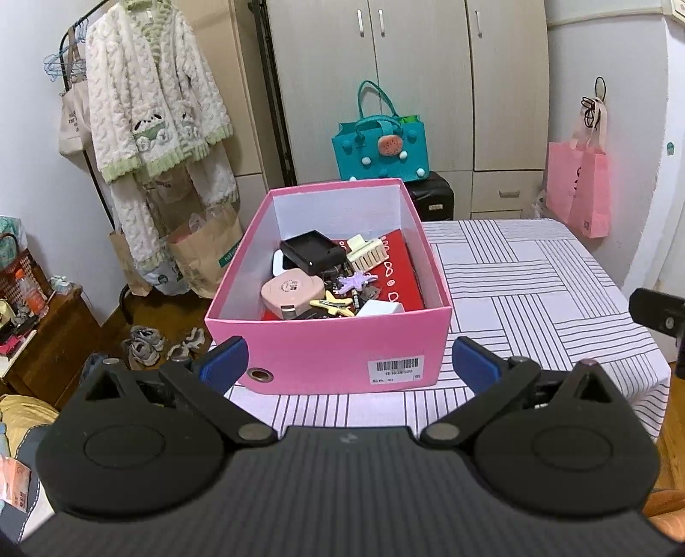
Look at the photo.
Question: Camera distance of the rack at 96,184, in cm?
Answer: 118.3 cm

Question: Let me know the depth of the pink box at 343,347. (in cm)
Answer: 25.9 cm

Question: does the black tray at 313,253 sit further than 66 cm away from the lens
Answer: no

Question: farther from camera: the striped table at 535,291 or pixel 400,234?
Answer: pixel 400,234

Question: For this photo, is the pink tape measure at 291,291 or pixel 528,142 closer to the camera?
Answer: the pink tape measure at 291,291

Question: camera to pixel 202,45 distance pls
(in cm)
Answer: 98.2 cm

